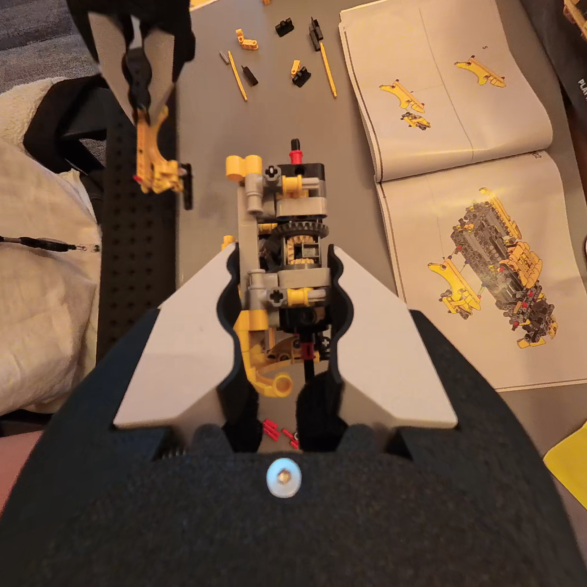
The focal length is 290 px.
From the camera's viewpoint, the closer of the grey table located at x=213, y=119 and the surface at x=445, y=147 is the surface at x=445, y=147.
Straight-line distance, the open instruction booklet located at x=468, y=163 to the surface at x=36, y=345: 54.3 cm.
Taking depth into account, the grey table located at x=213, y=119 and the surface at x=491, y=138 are 35.8 cm apart.
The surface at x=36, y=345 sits 33.3 cm from the camera.
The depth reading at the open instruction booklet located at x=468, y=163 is 33.5 cm.
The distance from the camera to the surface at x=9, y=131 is 45.9 cm.
